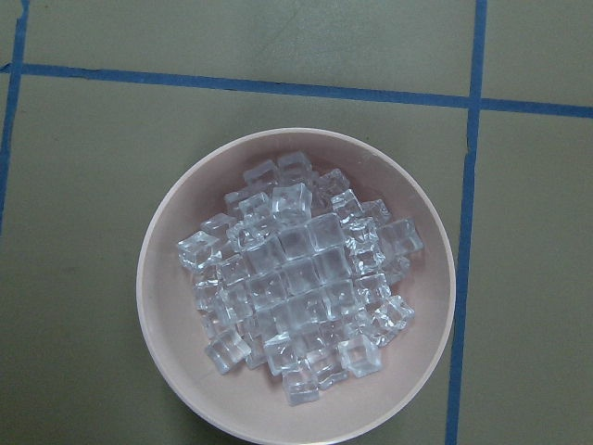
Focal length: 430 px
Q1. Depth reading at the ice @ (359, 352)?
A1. 0.315m

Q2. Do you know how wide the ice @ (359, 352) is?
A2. 0.029m

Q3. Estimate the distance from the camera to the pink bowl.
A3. 0.303m

